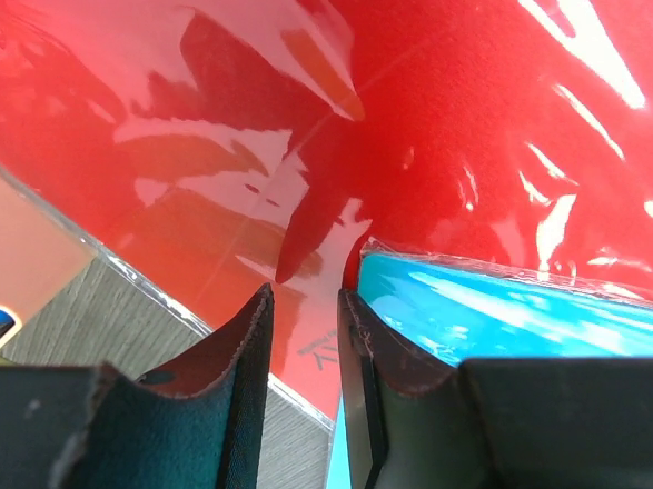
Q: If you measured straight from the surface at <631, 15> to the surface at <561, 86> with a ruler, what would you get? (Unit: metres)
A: 0.019
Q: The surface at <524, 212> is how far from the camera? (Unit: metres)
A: 0.123
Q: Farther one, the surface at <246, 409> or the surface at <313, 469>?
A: surface at <313, 469>
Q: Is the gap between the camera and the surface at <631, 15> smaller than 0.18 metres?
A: Yes.
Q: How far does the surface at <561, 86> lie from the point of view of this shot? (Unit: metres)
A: 0.104
